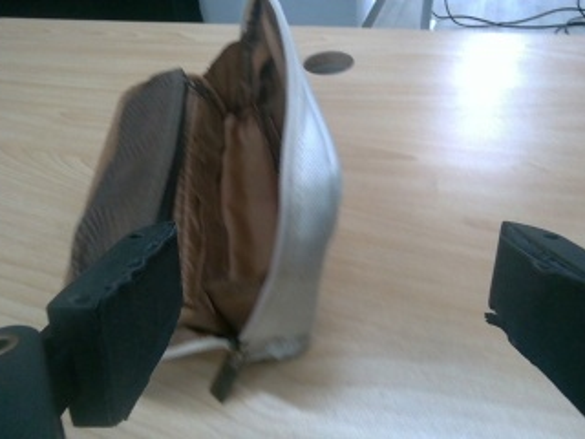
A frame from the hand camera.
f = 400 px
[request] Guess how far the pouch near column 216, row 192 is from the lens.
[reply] ~253 mm.
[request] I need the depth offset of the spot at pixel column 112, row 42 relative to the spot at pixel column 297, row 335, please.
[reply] ~309 mm.
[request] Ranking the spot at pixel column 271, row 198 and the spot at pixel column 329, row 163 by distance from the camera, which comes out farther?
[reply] The spot at pixel column 271, row 198.
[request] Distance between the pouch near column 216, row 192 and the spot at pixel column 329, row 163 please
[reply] ~135 mm.
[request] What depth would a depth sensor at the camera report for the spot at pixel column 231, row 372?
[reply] ~178 mm.
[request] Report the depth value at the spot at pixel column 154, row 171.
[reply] ~210 mm.
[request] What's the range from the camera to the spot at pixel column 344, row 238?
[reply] ~236 mm.
